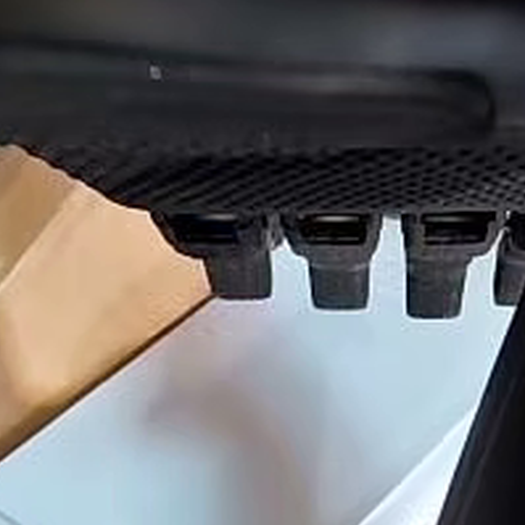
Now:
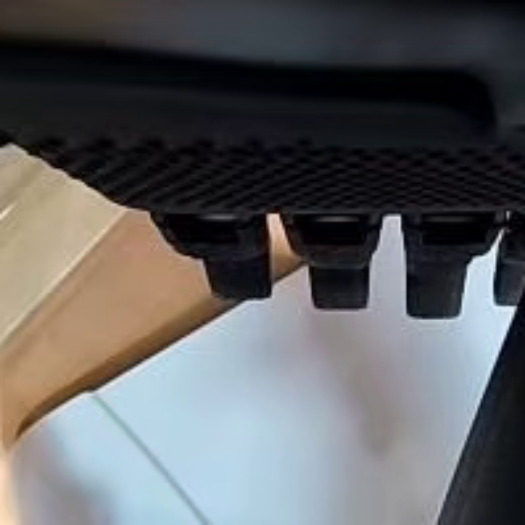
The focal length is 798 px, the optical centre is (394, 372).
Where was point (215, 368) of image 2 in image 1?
[87, 443]
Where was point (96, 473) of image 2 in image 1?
out of view
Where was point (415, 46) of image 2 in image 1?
on the gripper
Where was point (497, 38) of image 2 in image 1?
on the gripper
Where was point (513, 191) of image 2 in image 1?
on the gripper
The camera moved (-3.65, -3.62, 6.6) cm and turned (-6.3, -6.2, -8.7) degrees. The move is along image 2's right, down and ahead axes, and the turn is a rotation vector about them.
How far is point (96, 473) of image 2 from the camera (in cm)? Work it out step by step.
In image 1: out of view, so can't triangulate
Depth ≈ 44.9 cm
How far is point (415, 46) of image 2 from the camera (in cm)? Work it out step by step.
In image 1: it moves with the camera, so can't triangulate
Depth ≈ 5.0 cm
